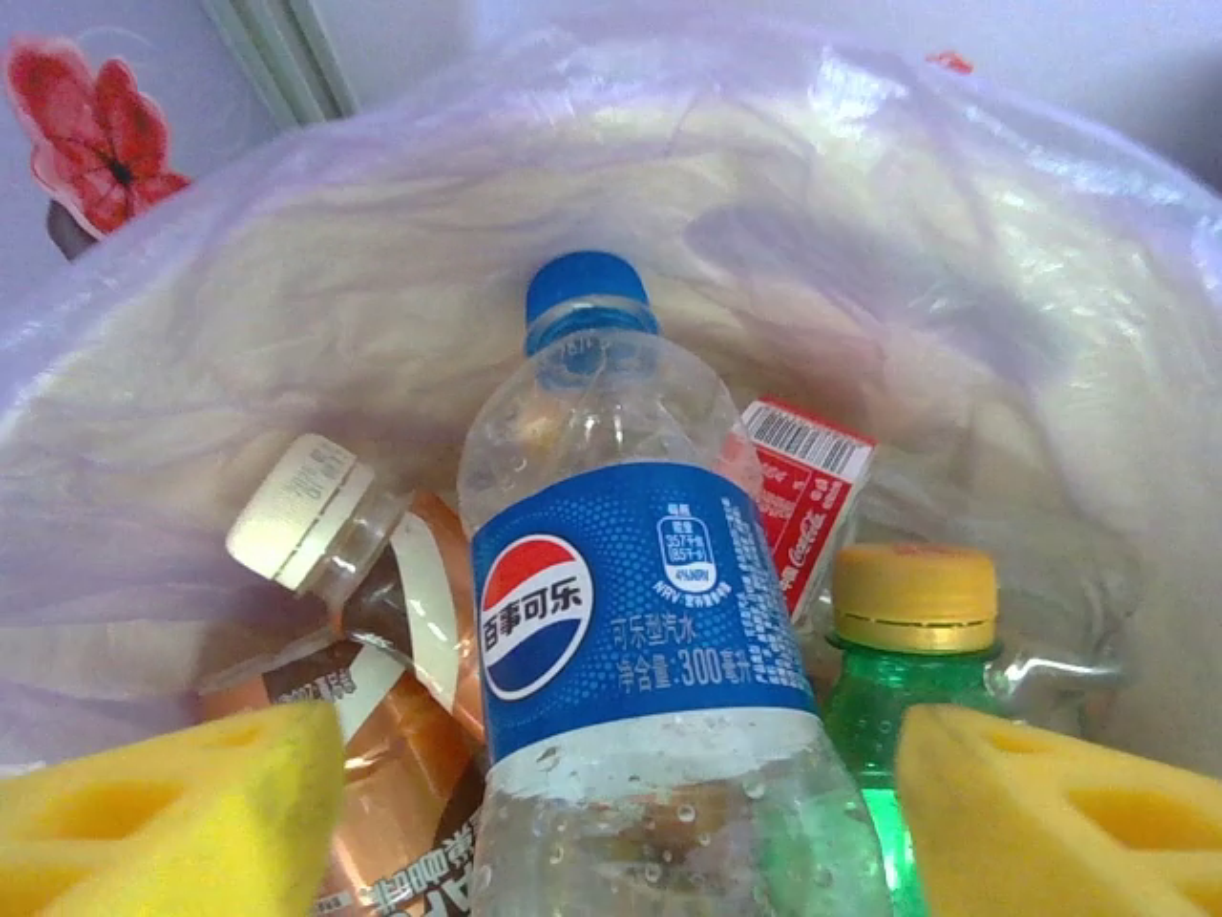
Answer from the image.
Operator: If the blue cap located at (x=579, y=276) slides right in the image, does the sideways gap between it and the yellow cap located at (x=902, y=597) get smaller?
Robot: Yes.
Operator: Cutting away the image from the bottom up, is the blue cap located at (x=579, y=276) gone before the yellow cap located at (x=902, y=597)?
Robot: No.
